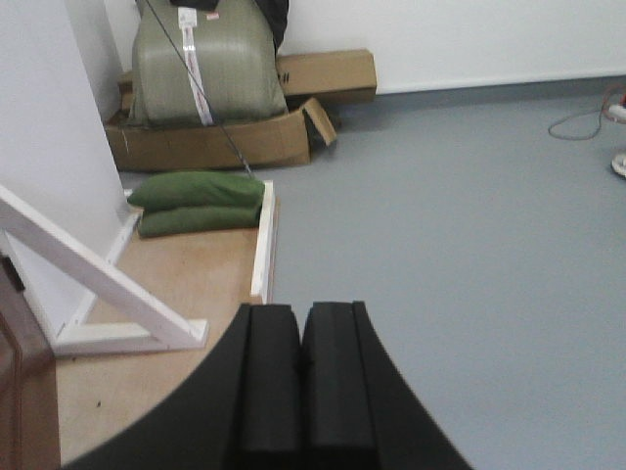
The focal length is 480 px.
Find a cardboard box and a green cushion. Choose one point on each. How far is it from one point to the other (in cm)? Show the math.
Cardboard box: at (277, 141), depth ≈ 211.4 cm
Green cushion: at (166, 191), depth ≈ 172.2 cm
Difference across the image ≈ 44.2 cm
Depth difference = 211.4 - 172.2 = 39.2 cm
Straight-line distance = √(difference across the image² + depth difference²) = √(44.2² + 39.2²) = 59.1 cm
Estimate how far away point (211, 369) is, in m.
0.103
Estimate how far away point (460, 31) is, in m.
2.430
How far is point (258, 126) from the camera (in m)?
2.058
